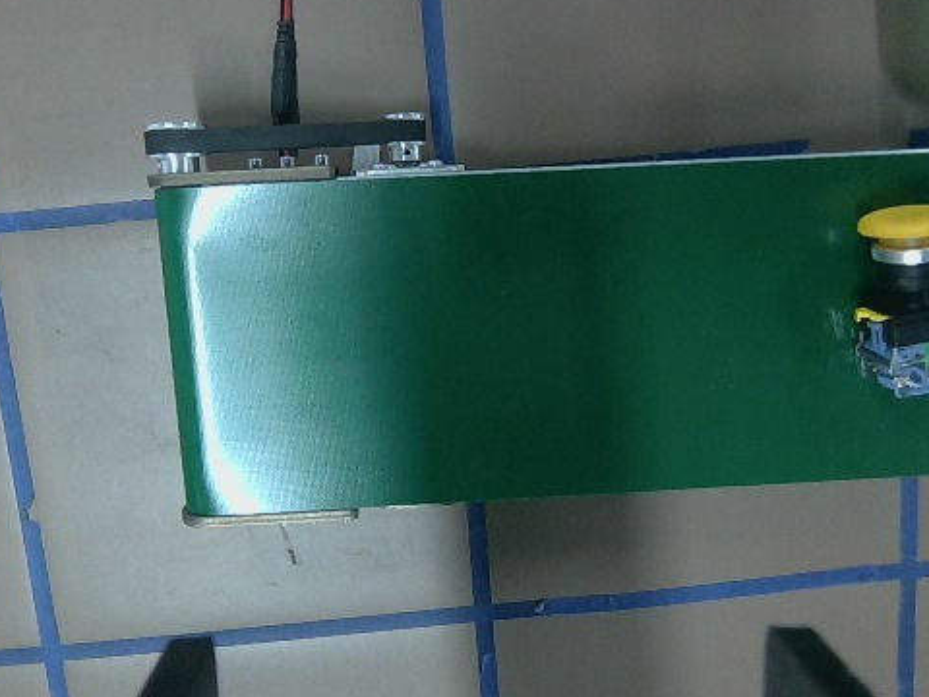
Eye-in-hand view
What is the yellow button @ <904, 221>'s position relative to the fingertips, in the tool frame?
right by 0.195 m, up by 0.078 m and forward by 0.234 m

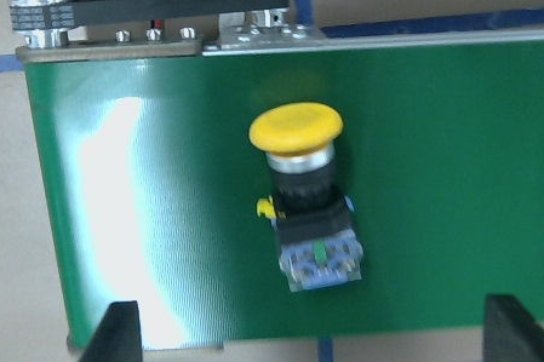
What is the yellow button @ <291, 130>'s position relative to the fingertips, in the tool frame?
left by 0.001 m, up by 0.038 m and forward by 0.089 m

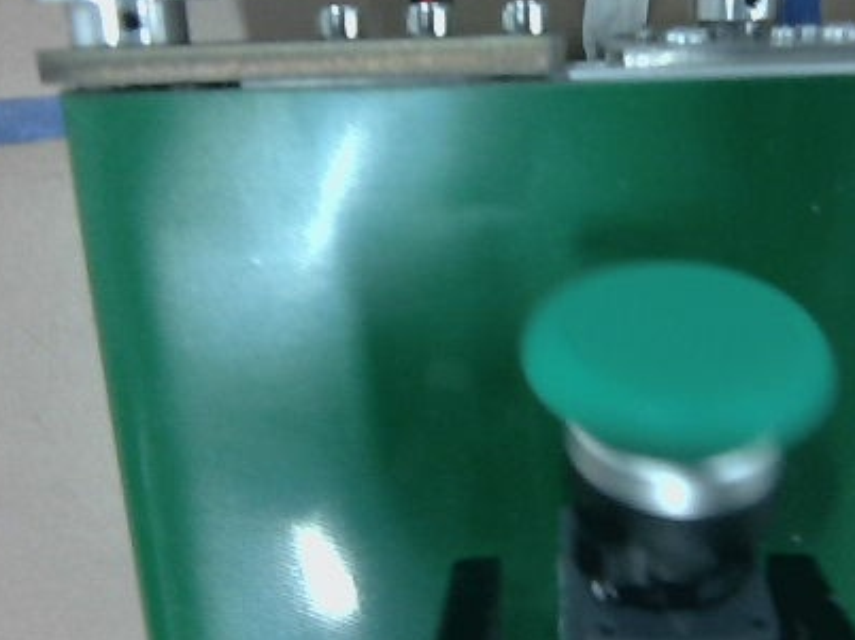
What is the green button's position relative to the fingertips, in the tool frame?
right by 0.002 m, up by 0.049 m and back by 0.032 m

